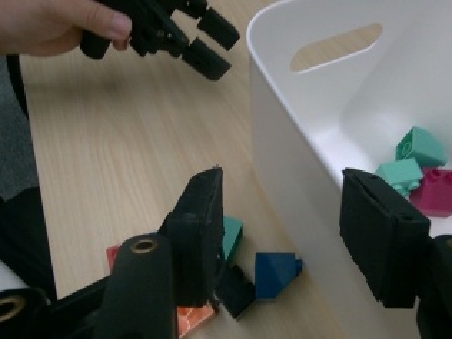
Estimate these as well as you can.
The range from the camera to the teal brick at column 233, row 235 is 23.3 centimeters.
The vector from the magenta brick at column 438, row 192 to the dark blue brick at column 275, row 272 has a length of 14.9 centimeters.
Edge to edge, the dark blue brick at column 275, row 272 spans 3.0 centimeters.
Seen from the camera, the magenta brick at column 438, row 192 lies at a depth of 25.2 centimeters.
